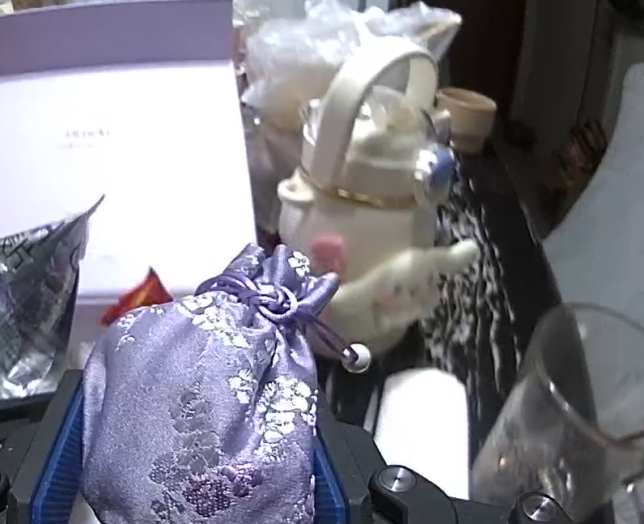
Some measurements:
<question>In terms of distance to the camera, which is greater: the surface at <472, 193> or the surface at <205, 266>?</question>
<answer>the surface at <472, 193></answer>
<question>Give an estimate of the distance between the surface at <528, 159> and the surface at <150, 262>. Roughly is fine. Don't use digits.</question>
<answer>three hundred fifteen centimetres</answer>
<question>Compare the surface at <514, 456> with the surface at <150, 262>: which one is closer to the camera?</question>
<answer>the surface at <514, 456></answer>
<question>checking depth order, the surface at <390, 361> or the surface at <4, 331> nearer the camera?</question>
<answer>the surface at <4, 331></answer>
<question>Give me the range from the camera to the surface at <528, 159>. Roughly is fine. Don't use digits.</question>
<answer>three hundred centimetres</answer>
